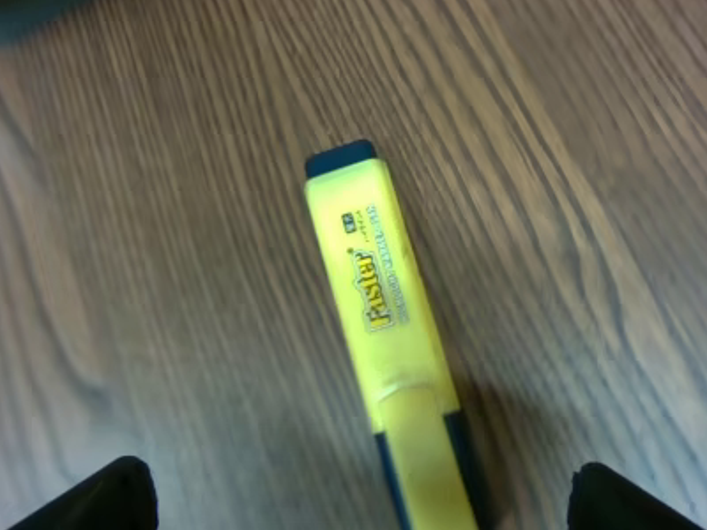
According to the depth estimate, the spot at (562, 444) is 6 inches from the camera.
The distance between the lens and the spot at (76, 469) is 7 inches.
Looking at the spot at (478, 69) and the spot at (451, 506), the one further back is the spot at (478, 69).
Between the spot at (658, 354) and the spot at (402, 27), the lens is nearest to the spot at (658, 354).
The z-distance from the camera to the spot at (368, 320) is 6 inches.
